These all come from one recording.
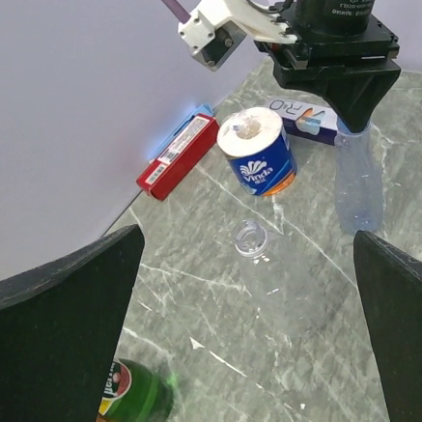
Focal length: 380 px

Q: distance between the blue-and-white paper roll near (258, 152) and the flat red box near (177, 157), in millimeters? around 204 mm
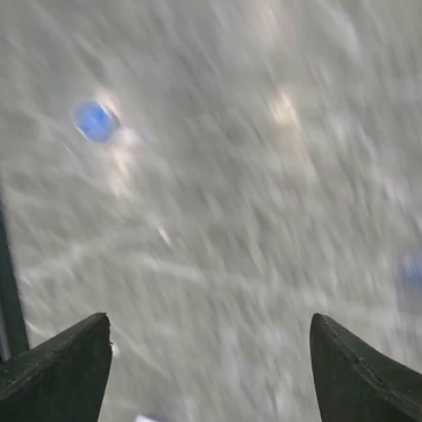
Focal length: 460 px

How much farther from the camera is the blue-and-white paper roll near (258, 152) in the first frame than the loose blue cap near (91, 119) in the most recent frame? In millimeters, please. 179 mm
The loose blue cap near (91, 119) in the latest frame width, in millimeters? around 36 mm
